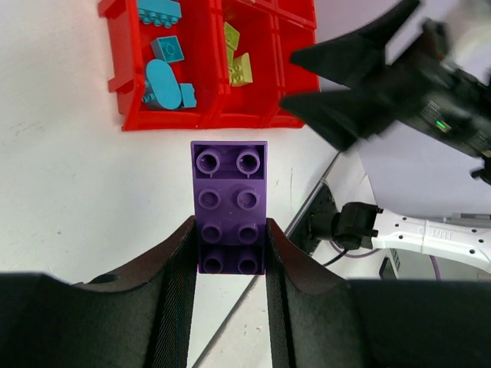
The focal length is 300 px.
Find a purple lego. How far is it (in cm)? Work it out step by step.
Position in the image: (229, 169)
Edges: (229, 142), (229, 273)
Apparent size = 273 - 142 = 131 px
True size ≈ 6.0 cm
Depth = focal length × true size / apparent size = 300 × 6.0 / 131 = 13.7 cm
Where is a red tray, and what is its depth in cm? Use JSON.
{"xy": [275, 27], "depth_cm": 46.3}
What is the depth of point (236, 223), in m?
0.132
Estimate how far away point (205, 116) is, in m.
0.407
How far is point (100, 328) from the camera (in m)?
0.048
